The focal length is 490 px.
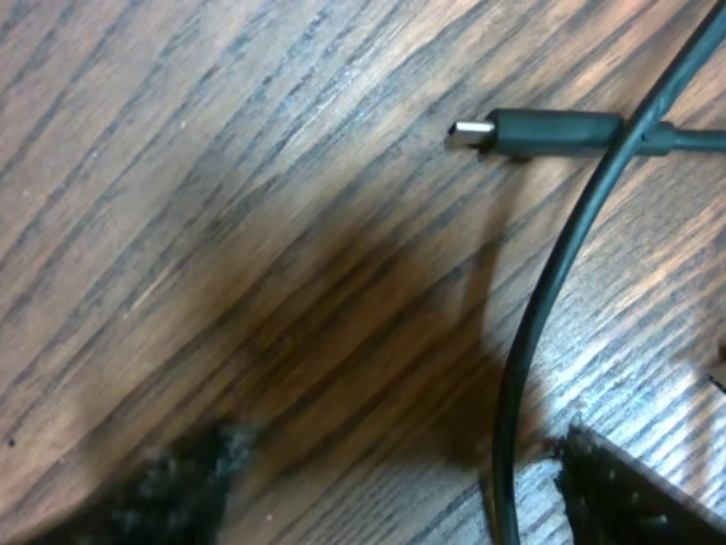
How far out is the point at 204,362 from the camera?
0.323ft

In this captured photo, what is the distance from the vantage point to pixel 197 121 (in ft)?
0.303

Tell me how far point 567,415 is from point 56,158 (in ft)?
0.363

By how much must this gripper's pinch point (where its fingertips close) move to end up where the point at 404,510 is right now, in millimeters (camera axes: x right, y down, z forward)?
(2, 16, 7)

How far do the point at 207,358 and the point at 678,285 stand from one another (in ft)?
0.314

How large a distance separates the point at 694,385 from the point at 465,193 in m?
0.064

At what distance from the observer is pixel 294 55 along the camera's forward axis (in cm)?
9.1

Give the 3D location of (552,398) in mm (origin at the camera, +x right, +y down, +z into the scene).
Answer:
(39, 26, 99)

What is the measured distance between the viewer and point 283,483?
102 mm

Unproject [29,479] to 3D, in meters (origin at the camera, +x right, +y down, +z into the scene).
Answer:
(-0.066, 0.041, 0.102)

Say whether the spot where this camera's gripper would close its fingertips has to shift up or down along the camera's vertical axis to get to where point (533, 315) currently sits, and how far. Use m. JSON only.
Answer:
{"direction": "up", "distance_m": 0.026}

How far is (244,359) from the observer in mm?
98

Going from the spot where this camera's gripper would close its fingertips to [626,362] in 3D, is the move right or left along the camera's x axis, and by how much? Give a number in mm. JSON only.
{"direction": "right", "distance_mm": 48}

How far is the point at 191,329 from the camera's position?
98 mm

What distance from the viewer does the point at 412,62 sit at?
90 mm

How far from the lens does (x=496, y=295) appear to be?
0.096 metres

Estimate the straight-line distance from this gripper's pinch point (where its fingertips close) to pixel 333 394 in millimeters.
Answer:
17

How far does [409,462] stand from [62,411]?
6.9 cm

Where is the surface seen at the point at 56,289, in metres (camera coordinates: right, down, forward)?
(-0.057, 0.003, 0.097)

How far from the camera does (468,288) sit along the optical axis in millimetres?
96

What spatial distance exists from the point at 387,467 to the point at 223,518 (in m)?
0.035

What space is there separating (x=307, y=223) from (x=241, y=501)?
5.8cm
